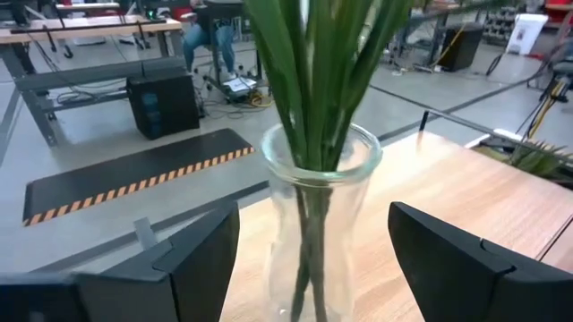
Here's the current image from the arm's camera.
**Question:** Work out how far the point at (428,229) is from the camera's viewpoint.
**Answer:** 8.1 centimetres.

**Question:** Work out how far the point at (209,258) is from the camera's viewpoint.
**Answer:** 7.5 centimetres.

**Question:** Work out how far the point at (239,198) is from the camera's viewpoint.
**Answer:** 179.4 centimetres.

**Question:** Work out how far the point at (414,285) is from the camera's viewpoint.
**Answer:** 8.8 centimetres.

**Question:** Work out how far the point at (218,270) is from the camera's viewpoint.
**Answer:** 8.3 centimetres.

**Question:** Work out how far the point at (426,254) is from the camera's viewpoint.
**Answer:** 8.2 centimetres.

